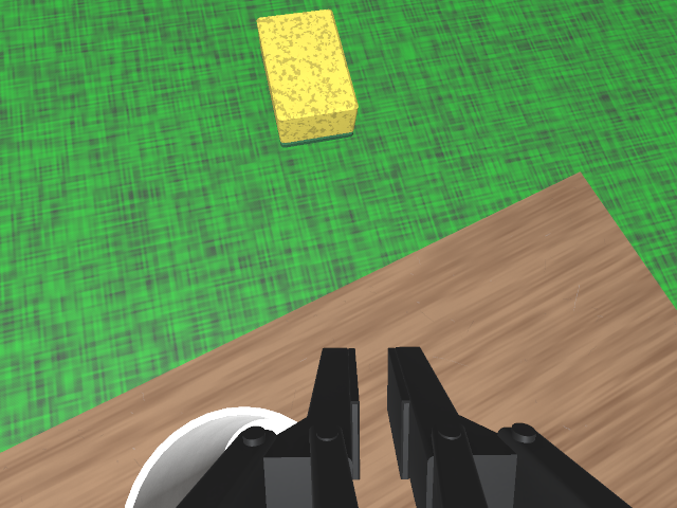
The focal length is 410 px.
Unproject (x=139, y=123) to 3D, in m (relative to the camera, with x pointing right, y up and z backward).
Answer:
(-0.157, 0.103, -0.323)

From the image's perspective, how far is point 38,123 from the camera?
317 mm

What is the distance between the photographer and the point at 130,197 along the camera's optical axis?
1.003 feet

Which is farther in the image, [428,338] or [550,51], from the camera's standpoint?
[550,51]

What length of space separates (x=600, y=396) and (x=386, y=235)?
0.619 feet

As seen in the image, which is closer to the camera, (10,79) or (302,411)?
(302,411)

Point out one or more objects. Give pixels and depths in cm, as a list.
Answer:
- sponge [307, 77]: 29.9 cm

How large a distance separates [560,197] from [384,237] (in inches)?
5.85

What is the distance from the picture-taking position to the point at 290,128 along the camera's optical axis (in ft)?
0.989

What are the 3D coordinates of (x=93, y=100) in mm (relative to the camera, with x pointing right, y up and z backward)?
(-194, 122, -326)

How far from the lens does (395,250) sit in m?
0.309

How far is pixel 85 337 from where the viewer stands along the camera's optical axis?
0.908 feet

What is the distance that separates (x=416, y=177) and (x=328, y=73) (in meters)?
0.103

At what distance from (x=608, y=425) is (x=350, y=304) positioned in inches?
7.77

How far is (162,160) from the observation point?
0.316 meters

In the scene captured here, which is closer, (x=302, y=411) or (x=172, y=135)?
(x=302, y=411)

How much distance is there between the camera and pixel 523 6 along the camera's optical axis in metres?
0.384

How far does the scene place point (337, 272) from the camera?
0.302 metres
